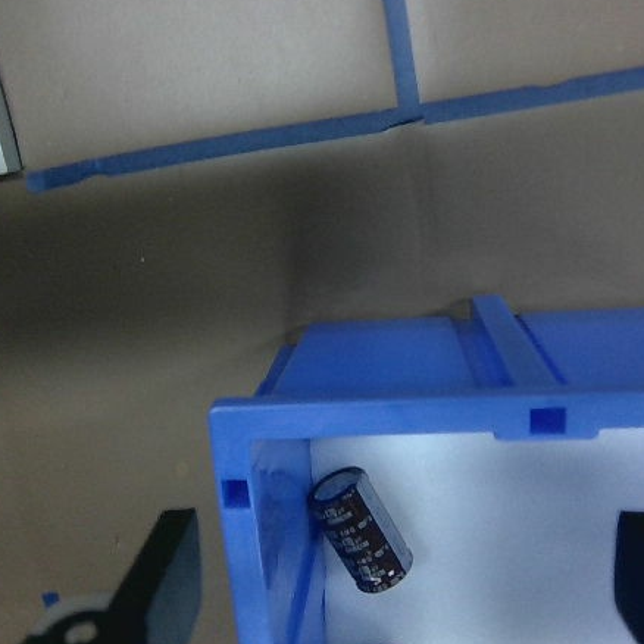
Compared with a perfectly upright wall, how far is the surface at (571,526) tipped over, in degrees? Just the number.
89
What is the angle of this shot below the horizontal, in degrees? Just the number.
74
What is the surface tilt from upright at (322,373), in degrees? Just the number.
2
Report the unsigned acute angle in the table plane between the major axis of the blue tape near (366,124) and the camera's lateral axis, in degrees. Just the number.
10
